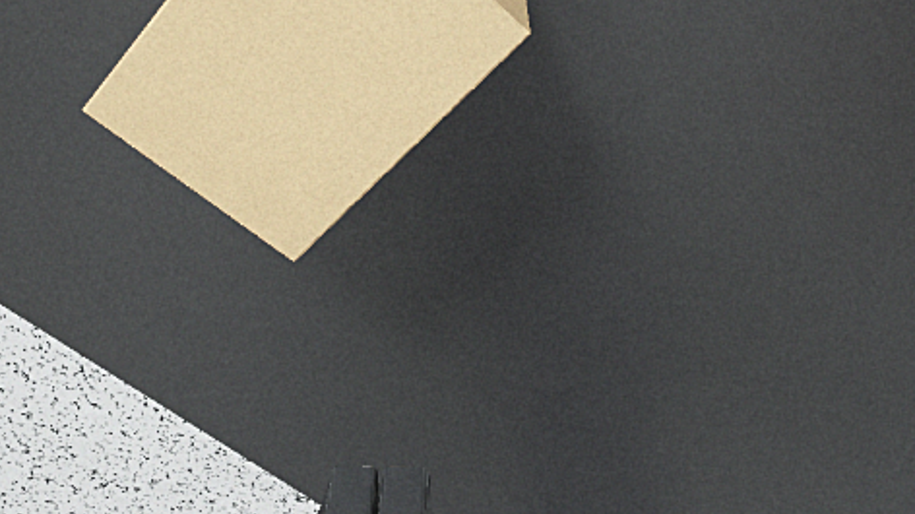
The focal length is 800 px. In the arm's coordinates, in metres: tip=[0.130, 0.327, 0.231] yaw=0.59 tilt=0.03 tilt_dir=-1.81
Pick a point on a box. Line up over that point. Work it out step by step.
Box: at (315, 37)
Spot straight below the gripper: (434, 100)
Gap right in the image ≈ -0.027 m
Gap up in the image ≈ 0.042 m
Image right, in the arm's axes = (cos(yaw), sin(yaw)) = (cos(0.59), sin(0.59)) = (0.831, 0.556)
Image up, in the arm's axes = (-sin(yaw), cos(yaw)) = (-0.556, 0.831)
Move = gap right × image right + gap up × image up = -0.027 × (0.831, 0.556) + 0.042 × (-0.556, 0.831) = (-0.046, 0.020) m
New position = tip + move = (0.130, 0.327) + (-0.046, 0.020) = (0.084, 0.347) m
Distance to move = √((-0.046)² + 0.020²) = 0.050 m
Already lined up (within 0.02 m)? 0.050 ≥ 0.02, so no
